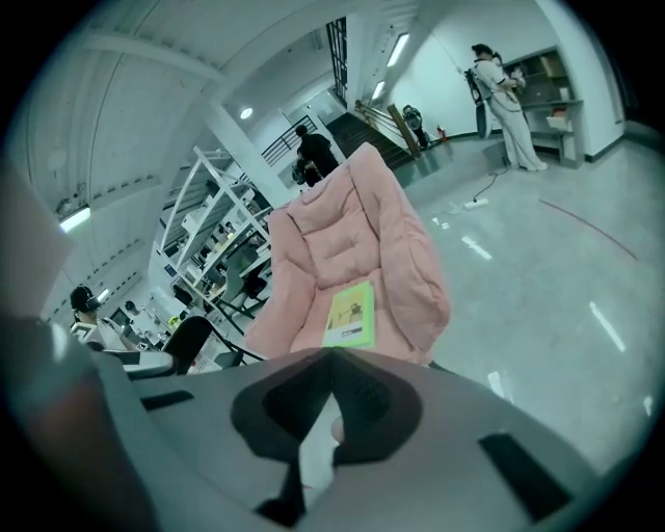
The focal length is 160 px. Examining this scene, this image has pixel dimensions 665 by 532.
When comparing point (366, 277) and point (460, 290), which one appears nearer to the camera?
point (366, 277)

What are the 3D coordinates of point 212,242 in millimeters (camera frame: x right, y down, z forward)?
(-1997, -439, 2194)

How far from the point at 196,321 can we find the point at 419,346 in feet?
3.383

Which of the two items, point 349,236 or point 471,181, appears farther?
point 471,181

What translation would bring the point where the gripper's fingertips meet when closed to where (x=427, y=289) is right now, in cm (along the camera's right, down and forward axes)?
(15.3, -2.1, 11.8)

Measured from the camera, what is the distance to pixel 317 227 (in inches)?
28.80

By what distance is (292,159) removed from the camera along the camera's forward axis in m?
4.625

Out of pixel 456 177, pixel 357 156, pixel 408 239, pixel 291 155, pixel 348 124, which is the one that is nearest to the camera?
pixel 408 239

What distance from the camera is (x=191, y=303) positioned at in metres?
4.003

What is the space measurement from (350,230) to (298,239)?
27.0 cm

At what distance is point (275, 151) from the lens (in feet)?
14.867

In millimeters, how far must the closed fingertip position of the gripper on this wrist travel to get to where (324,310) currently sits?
506

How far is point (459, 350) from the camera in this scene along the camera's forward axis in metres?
0.534

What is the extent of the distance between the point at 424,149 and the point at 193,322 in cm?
476.9

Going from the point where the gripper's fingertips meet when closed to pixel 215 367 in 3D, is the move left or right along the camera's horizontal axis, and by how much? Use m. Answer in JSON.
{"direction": "left", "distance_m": 0.733}

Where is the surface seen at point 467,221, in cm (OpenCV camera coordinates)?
(108.2, -38.6, 102.7)

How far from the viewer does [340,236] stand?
68.9cm

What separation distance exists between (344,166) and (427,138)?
13.245 ft

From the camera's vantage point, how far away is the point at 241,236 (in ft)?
5.651

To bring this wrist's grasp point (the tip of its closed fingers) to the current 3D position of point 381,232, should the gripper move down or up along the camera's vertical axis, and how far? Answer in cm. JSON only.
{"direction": "up", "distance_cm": 16.4}

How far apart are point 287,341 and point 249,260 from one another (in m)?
1.585

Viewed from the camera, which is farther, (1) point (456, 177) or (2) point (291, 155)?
(2) point (291, 155)

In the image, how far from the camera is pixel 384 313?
0.412 m

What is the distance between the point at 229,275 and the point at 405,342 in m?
1.790

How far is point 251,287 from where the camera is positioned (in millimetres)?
2046

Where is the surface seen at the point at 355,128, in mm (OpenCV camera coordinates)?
(601, -3878, 3450)

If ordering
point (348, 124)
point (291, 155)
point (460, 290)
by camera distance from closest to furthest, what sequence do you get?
point (460, 290), point (348, 124), point (291, 155)
